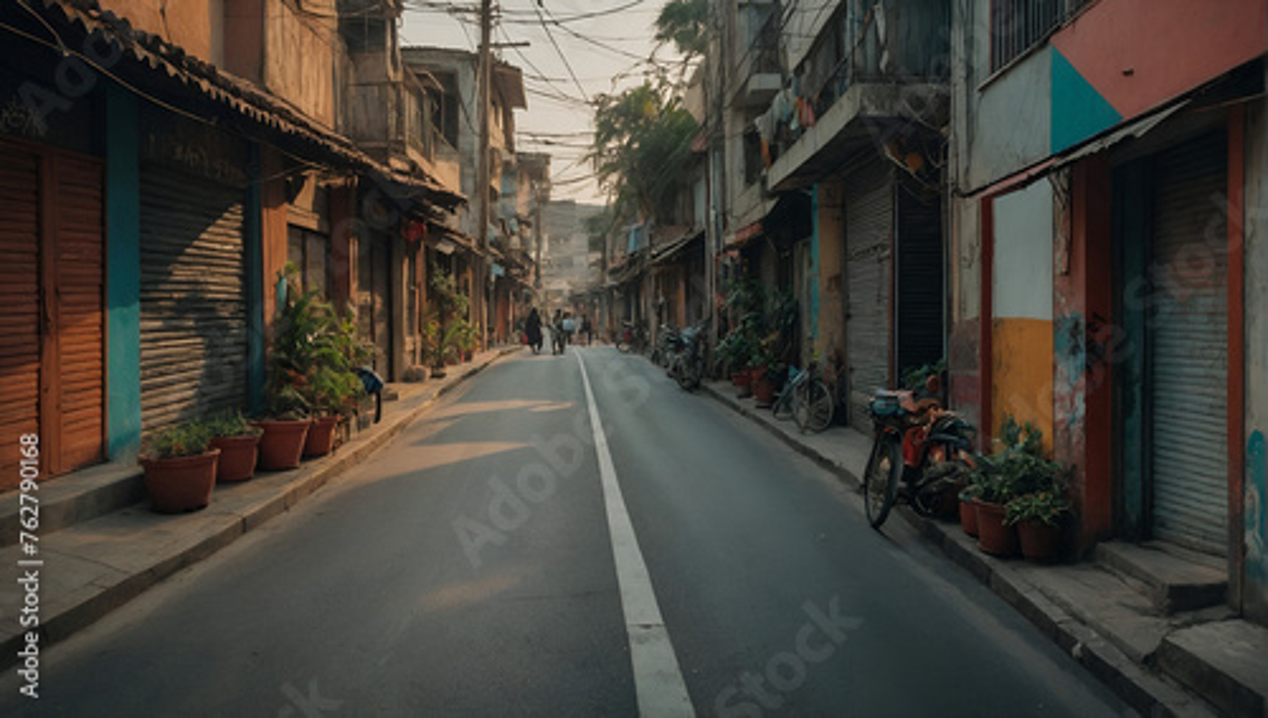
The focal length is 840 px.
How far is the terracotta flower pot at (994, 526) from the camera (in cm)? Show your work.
Endpoints: (997, 503), (997, 557)
Real size ≈ 37.7 cm
Size in pixels = 557 − 503 = 54 px
Depth = focal length × real size / size in pixels = 840 × 37.7 / 54 = 586.4 cm
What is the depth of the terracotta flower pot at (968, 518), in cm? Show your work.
Endpoints: (966, 500), (970, 537)
Real size ≈ 28.8 cm
Size in pixels = √((970 − 966)² + (537 − 500)²) = 37 px
Depth = focal length × real size / size in pixels = 840 × 28.8 / 37 = 653.8 cm
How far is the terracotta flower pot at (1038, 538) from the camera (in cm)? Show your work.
Endpoints: (1017, 531), (1060, 531)
Real size ≈ 29.4 cm
Size in pixels = 1060 − 1017 = 43 px
Depth = focal length × real size / size in pixels = 840 × 29.4 / 43 = 574.3 cm
